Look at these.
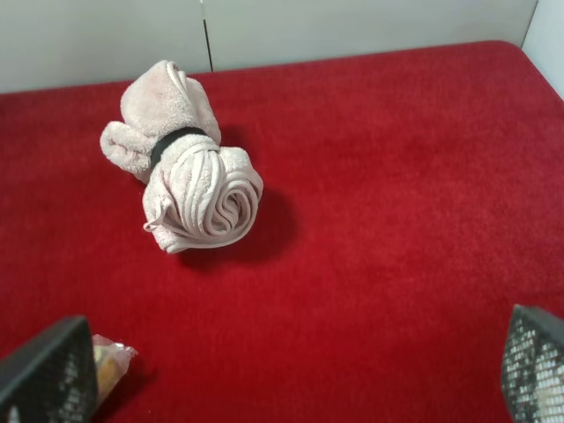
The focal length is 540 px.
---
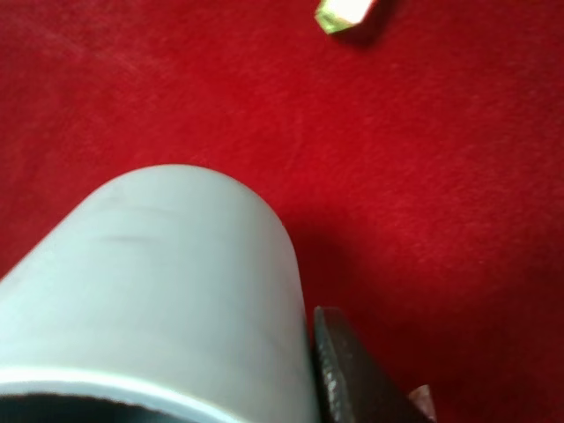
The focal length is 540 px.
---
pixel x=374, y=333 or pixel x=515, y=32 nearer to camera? Pixel x=515, y=32.
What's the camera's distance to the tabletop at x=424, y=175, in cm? About 26.7 cm.
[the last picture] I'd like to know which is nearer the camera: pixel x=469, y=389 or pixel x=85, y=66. Pixel x=85, y=66.
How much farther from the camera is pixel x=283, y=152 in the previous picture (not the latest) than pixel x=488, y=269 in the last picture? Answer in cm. 28.5 cm.
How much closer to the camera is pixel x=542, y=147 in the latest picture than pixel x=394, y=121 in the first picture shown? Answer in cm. 33.6 cm.
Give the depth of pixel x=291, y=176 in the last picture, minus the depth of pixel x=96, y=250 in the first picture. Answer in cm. -21.8 cm.
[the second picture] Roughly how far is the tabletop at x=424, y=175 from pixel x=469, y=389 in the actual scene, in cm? About 12.6 cm.
